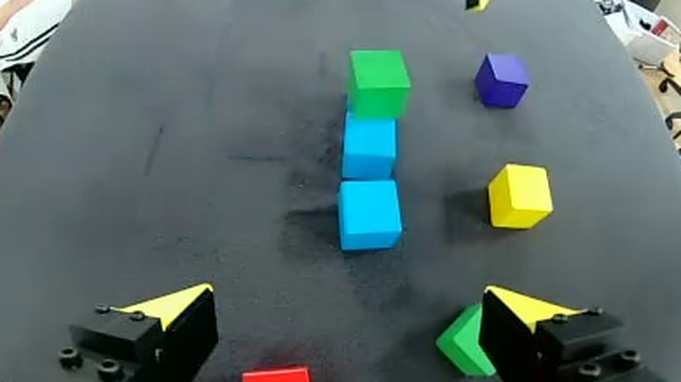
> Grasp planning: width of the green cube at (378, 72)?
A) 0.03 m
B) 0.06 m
A
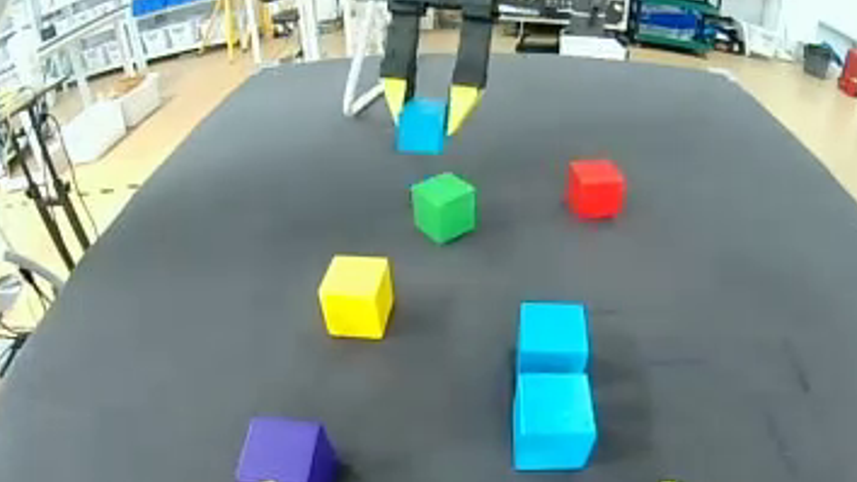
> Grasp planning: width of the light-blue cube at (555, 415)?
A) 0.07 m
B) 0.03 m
B
